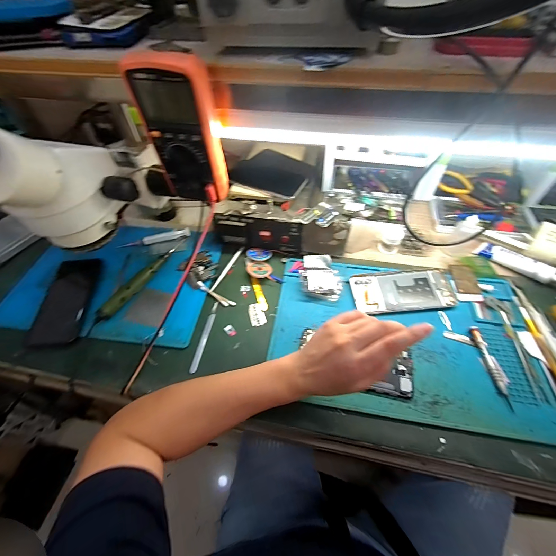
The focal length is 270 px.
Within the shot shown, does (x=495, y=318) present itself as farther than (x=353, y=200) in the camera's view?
No

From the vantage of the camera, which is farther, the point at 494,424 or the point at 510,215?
the point at 510,215

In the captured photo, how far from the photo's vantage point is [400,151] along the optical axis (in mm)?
556

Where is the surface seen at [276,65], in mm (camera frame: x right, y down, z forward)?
(-2, -232, 299)

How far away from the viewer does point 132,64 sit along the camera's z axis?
284 mm

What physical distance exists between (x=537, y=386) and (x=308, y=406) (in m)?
0.30

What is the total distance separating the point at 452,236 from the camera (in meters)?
0.50

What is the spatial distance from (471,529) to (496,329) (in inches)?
14.22

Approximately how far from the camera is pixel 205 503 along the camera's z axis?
34.96 inches

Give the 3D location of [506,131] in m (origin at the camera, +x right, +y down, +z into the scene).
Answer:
(0.231, -0.148, 0.277)

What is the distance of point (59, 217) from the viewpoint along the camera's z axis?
1.108 feet

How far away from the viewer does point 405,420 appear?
1.137 feet

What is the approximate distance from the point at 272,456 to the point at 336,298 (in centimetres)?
33.4

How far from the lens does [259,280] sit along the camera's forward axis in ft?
1.60

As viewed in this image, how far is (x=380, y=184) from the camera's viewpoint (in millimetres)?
632

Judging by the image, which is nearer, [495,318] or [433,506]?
[495,318]

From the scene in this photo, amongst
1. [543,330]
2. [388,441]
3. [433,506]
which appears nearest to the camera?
[388,441]

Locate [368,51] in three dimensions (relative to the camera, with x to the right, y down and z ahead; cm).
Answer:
(10.4, -26.1, 31.5)

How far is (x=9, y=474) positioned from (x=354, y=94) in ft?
4.67

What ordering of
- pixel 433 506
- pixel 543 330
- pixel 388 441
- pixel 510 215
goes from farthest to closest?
pixel 510 215 → pixel 433 506 → pixel 543 330 → pixel 388 441

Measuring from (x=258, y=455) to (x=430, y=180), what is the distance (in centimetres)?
65.1

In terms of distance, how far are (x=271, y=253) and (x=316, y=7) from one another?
1.105 ft

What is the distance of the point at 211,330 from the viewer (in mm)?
435
